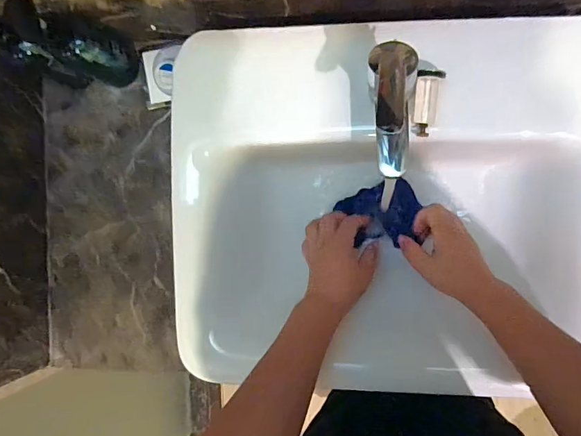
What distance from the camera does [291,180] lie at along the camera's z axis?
1.851 feet

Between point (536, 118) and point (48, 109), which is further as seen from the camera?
point (48, 109)

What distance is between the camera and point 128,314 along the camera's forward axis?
2.137 ft

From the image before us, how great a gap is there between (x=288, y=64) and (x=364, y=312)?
1.120 ft

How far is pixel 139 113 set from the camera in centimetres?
64.5

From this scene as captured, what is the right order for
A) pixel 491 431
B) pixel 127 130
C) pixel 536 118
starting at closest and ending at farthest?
1. pixel 536 118
2. pixel 491 431
3. pixel 127 130

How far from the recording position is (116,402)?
2.705ft

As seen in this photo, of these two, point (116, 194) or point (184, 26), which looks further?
point (116, 194)

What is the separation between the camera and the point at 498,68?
468mm

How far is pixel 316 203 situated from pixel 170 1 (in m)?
0.31

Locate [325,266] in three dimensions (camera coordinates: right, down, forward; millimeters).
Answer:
(45, 61, 495)

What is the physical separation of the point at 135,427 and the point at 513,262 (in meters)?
0.79

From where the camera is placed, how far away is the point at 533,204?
0.47m

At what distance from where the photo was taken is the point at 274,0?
510 mm

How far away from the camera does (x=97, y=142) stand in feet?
2.15

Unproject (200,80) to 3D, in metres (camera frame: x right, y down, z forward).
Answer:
(-0.106, -0.166, 0.516)

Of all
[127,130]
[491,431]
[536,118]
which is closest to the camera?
[536,118]

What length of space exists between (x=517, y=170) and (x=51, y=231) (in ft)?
2.25

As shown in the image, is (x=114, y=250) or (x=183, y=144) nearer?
(x=183, y=144)

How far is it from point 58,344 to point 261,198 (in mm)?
414

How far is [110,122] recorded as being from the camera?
655 millimetres

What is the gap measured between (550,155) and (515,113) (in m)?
0.07

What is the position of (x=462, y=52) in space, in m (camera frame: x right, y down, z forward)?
(0.218, -0.208, 0.488)
